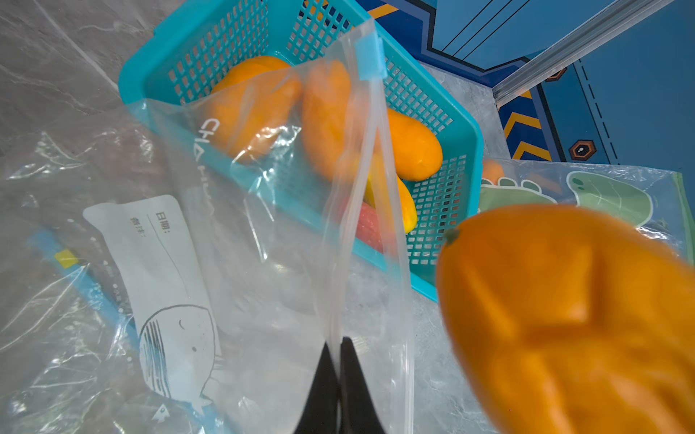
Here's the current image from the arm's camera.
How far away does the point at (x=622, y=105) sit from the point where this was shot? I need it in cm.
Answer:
The camera is 49.9 centimetres from the point at (x=622, y=105).
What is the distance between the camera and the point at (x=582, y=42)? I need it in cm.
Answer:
Roughly 53.2 centimetres from the viewpoint.
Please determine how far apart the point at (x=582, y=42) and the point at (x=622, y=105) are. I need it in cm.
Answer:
Roughly 15.4 centimetres.
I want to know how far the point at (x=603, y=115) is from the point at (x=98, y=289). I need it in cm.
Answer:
Approximately 86.1 centimetres.
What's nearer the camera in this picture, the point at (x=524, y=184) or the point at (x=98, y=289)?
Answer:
That would be the point at (x=98, y=289).
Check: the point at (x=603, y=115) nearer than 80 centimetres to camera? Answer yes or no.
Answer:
yes
